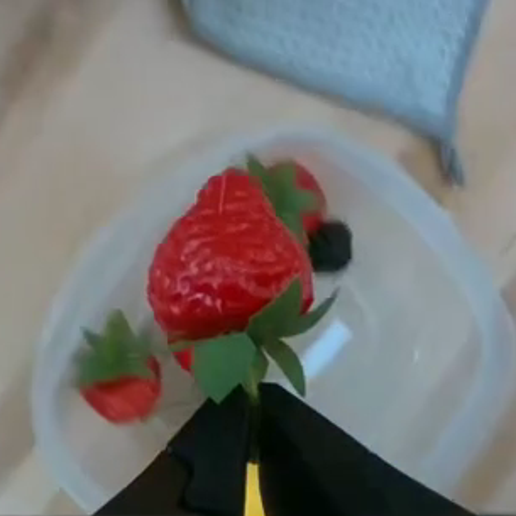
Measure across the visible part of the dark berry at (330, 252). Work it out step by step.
Physical size: about 2.1 cm
Edge pixels: (330, 220), (330, 273)
Size in pixels = 273 - 220 = 53 px
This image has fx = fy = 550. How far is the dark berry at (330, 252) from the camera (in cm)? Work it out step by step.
Depth = focal length * physical size / size in pixels = 550 * 2.1 / 53 = 21.8 cm
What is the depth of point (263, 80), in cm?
23.3
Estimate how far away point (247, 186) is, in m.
0.12
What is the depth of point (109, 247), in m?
0.23
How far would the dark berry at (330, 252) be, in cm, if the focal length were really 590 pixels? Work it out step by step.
Depth = focal length * physical size / size in pixels = 590 * 2.1 / 53 = 23.4 cm
